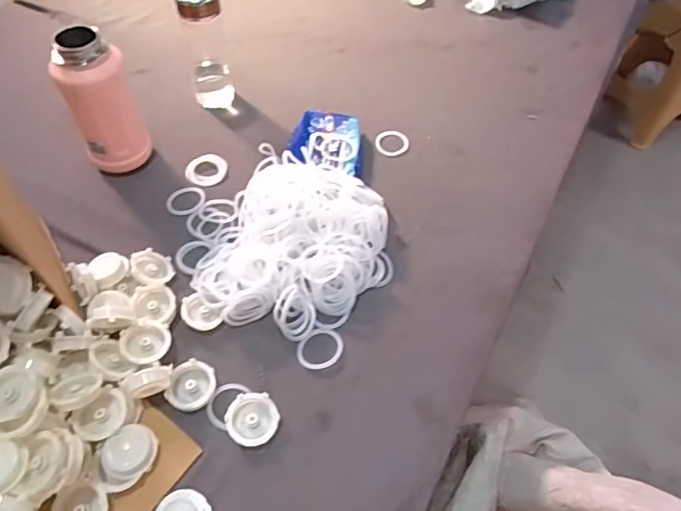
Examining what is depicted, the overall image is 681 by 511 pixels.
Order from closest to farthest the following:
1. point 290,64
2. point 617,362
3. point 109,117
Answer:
point 109,117 < point 290,64 < point 617,362

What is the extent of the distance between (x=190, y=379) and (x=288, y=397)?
4.80 inches

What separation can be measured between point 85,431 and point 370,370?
33.5cm

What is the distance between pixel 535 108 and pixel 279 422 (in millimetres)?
752

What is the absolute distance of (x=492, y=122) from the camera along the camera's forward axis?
94.0 centimetres

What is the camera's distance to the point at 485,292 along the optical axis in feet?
2.359

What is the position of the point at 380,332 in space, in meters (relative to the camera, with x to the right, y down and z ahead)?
(0.052, 0.101, 0.664)

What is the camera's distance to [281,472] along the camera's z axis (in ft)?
1.833

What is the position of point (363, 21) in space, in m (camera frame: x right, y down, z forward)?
(0.051, -0.528, 1.144)

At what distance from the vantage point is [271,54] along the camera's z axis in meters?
1.044

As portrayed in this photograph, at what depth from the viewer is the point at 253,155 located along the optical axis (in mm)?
857

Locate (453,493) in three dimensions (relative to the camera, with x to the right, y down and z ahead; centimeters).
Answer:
(16.1, 34.1, 73.1)

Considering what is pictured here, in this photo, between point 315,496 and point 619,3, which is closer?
point 315,496

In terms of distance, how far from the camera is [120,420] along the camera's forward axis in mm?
557

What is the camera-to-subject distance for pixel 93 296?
0.647 metres

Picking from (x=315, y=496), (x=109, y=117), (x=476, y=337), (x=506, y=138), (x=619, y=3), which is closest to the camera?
(x=315, y=496)

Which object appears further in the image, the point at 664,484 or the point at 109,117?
the point at 664,484

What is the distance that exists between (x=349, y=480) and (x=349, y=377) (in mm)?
119

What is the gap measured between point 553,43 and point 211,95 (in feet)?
2.418

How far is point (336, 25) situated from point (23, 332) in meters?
0.898

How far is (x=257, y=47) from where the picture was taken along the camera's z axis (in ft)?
3.426

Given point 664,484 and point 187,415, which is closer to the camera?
point 187,415

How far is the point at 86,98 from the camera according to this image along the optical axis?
2.332 feet
